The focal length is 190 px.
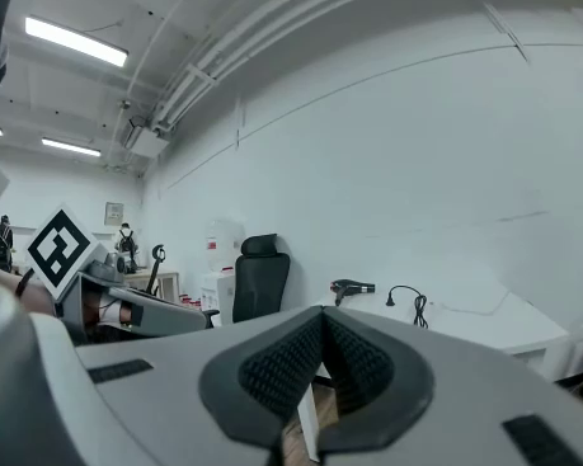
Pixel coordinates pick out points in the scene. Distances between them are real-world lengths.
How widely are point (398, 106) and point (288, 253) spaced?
1246 mm

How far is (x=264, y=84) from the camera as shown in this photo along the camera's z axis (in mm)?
1712

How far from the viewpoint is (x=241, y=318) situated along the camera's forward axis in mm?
1394

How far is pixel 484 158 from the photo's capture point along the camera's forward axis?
62.9 centimetres

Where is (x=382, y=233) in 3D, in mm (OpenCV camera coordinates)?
(506, 6, 991)

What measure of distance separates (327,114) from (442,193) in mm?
965

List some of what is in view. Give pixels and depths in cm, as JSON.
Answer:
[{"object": "dryer", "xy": [355, 290], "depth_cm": 95.1}]

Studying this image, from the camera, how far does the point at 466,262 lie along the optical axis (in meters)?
0.709

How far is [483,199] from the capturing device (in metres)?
0.651

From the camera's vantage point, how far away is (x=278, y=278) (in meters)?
1.315

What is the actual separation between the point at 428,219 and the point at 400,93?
0.822 metres

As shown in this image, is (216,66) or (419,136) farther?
(216,66)

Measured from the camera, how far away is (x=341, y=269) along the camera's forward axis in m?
1.155

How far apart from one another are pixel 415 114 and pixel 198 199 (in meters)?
2.440

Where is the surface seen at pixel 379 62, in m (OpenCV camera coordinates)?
(0.571, -1.212, 0.967)

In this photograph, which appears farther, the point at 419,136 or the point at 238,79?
the point at 238,79

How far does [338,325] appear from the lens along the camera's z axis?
0.303 ft
